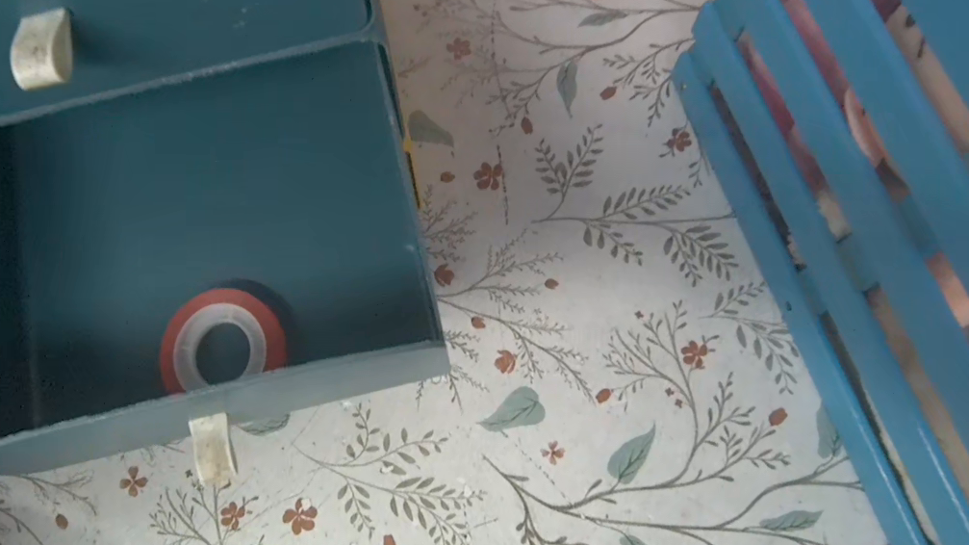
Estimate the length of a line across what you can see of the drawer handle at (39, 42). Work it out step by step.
True size ≈ 2.1 cm
Edge pixels: (38, 13), (43, 88)
Size in the image = √((43 − 38)² + (88 − 13)²) = 75 px
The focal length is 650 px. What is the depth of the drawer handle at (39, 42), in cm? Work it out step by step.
Depth = focal length × true size ÷ size in the image = 650 × 2.1 ÷ 75 = 18.2 cm
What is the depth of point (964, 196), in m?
0.208
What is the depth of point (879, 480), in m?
0.296
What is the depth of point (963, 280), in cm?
21.7
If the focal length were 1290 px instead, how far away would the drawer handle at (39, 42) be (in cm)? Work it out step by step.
Depth = focal length × true size ÷ size in the image = 1290 × 2.1 ÷ 75 = 36.1 cm
